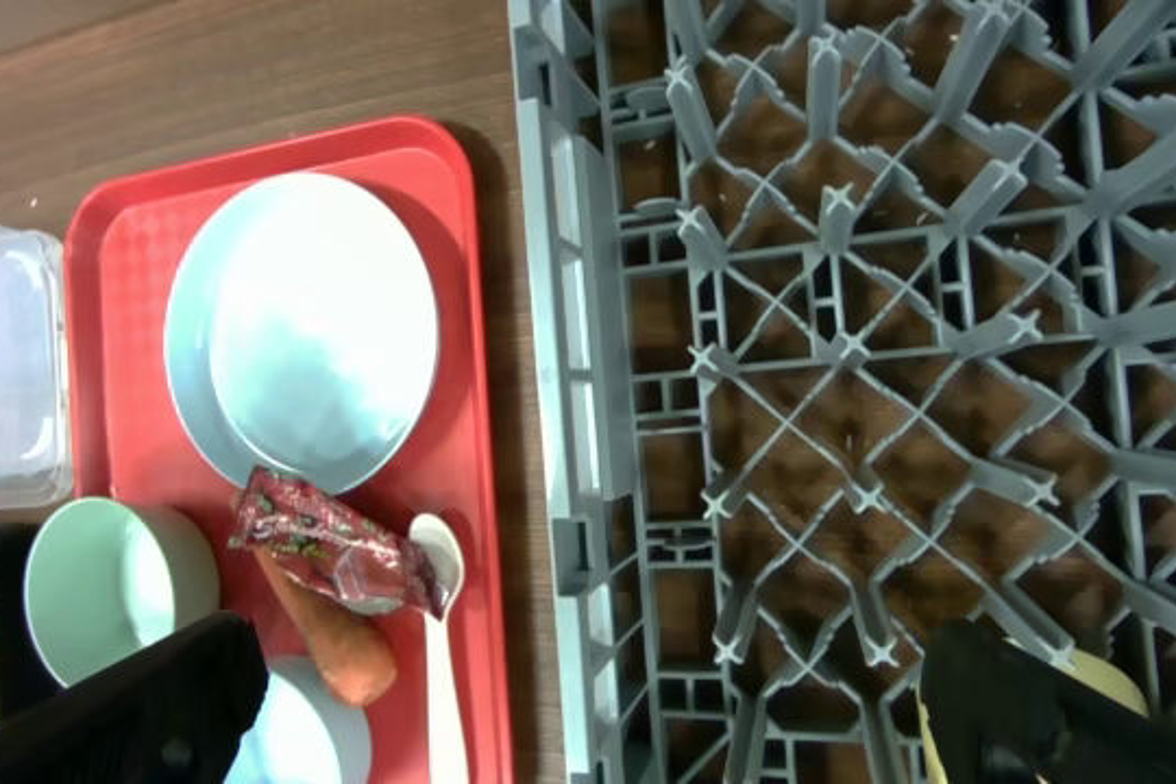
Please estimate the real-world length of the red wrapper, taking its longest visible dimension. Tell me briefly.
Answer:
Tip to tip, the red wrapper measures about 12.1 centimeters.
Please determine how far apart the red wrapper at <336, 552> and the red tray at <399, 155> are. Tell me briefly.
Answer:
Straight-line distance, the red wrapper at <336, 552> to the red tray at <399, 155>: 22.0 centimeters.
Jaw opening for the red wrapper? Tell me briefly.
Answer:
For the red wrapper, the width is 4.6 centimeters.
